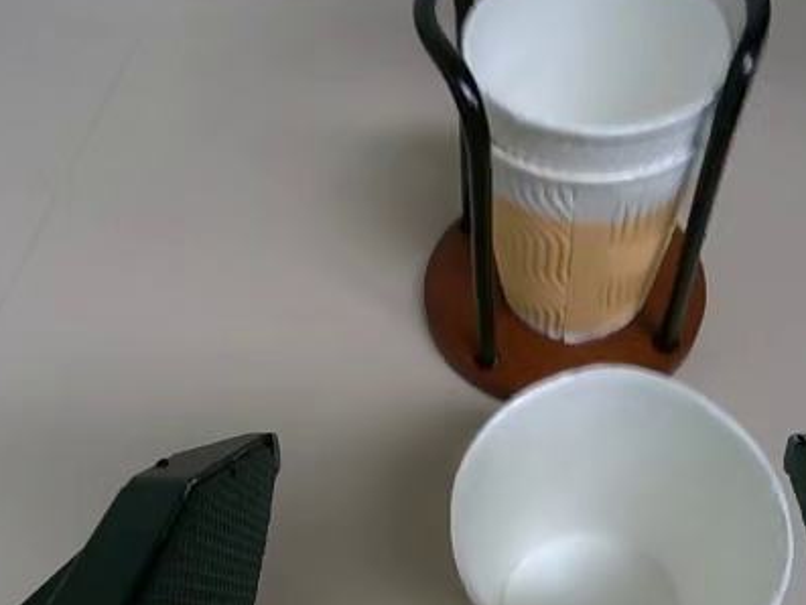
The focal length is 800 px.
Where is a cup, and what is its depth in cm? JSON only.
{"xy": [595, 59], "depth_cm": 24.5}
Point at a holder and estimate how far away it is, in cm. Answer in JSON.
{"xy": [492, 350], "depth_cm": 27.0}
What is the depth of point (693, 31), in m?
0.22
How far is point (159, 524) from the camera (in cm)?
7.1
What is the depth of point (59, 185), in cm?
34.4
